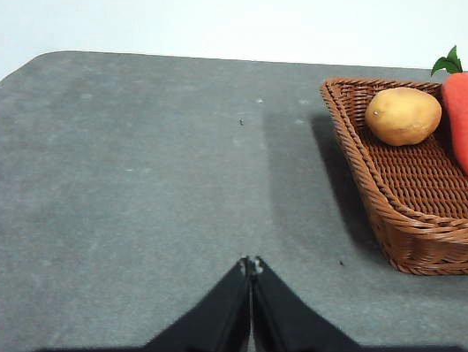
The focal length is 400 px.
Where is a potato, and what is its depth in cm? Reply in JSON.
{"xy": [402, 115], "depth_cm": 41.1}
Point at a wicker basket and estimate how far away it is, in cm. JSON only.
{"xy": [440, 221], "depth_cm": 24.4}
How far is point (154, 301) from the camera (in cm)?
26.0
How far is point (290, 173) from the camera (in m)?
0.403
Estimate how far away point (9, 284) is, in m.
0.263
